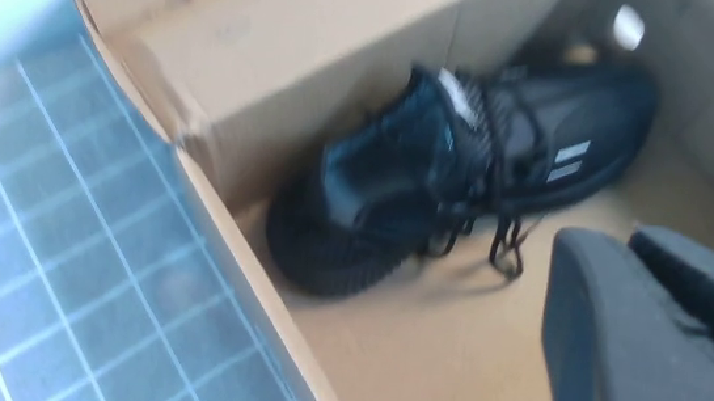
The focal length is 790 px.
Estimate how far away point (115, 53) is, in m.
0.515
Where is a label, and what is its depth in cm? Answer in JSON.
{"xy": [570, 152], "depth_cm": 51.0}
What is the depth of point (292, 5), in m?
0.521
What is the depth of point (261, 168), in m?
0.505
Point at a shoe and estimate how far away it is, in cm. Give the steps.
Pixel: (515, 143)
Edges: (281, 190), (633, 157)
Size in pixels = √((633 − 281)² + (190 − 157)²) = 354 px
Physical size ≈ 23.9 cm
Depth = focal length × physical size / size in pixels = 790 × 23.9 / 354 = 53.3 cm
